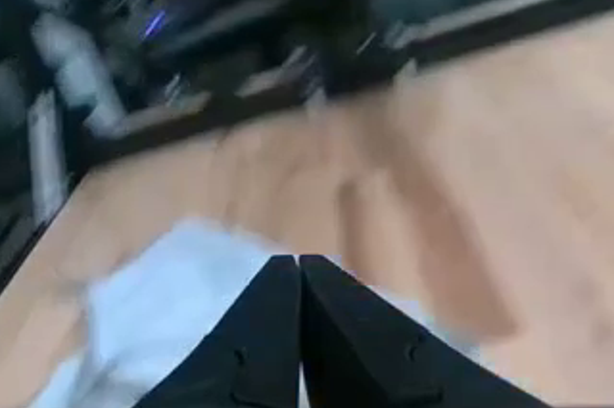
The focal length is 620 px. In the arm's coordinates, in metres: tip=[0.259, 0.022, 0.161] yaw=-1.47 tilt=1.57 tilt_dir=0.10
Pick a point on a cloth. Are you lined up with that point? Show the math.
Cloth: at (160, 303)
Going straight down, the gripper lands: below the image
Gap right in the image ≈ -0.132 m
Gap up in the image ≈ 0.291 m
Image right, in the arm's axes = (cos(yaw), sin(yaw)) = (cos(-1.47), sin(-1.47)) = (0.101, -0.995)
Image up, in the arm's axes = (-sin(yaw), cos(yaw)) = (0.995, 0.101)
Move = gap right * image right + gap up * image up = -0.132 * (0.101, -0.995) + 0.291 * (0.995, 0.101) = (0.276, 0.161) m
Goal = tip + move = (0.259, 0.022) + (0.276, 0.161) = (0.535, 0.183) m
Length of the move = sqrt(0.276^2 + 0.161^2) = 0.320 m
Lined up (within 0.02 m)? 0.320 >= 0.02, so no
